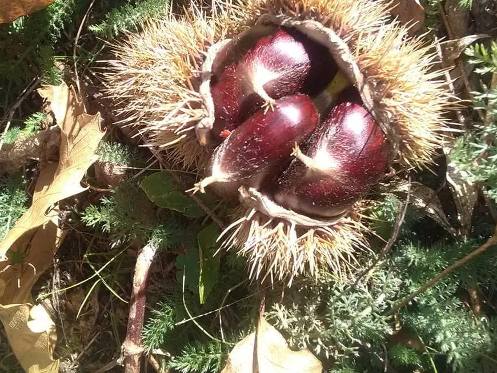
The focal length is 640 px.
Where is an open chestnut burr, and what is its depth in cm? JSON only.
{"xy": [287, 110], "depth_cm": 16.4}
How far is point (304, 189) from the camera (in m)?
0.17
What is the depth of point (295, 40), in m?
0.17
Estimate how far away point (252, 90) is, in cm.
16.7
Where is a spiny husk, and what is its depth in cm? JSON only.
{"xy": [376, 63], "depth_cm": 16.3}
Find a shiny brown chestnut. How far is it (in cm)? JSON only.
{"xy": [335, 162], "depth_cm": 16.4}
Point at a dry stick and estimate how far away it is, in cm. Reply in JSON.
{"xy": [138, 311], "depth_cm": 19.7}
